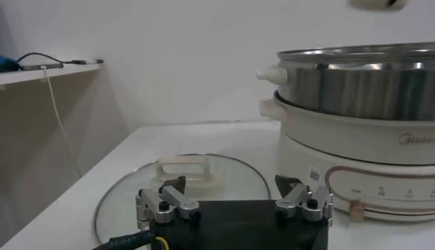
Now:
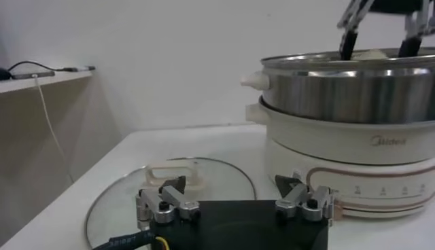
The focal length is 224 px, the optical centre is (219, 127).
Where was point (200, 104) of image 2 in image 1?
[209, 99]
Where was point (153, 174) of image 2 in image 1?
[163, 170]
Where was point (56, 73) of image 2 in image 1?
[64, 65]
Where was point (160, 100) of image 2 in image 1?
[169, 94]
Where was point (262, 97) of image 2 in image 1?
[277, 92]
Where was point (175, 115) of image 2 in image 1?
[183, 109]
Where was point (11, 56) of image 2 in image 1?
[20, 48]
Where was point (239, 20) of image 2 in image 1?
[251, 13]
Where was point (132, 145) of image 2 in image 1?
[141, 140]
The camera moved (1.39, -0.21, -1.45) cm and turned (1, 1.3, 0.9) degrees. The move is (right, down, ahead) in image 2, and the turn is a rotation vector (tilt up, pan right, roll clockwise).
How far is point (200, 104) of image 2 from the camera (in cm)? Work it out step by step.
Match in image 1: (209, 99)
Lens distortion: small
With the camera's turn undone = (209, 99) rotated by (-1, -1.3, -0.9) degrees = (204, 103)
Parallax in x = 204 − 200 = 4 px, too small to triangulate
Estimated depth ≈ 73.4 cm
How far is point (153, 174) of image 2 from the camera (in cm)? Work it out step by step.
Match in image 1: (163, 170)
Lens distortion: small
With the camera's turn undone = (163, 170) rotated by (-1, -1.3, -0.9) degrees = (158, 175)
Parallax in x = 158 − 153 = 5 px, too small to triangulate
Estimated depth ≈ 39.5 cm
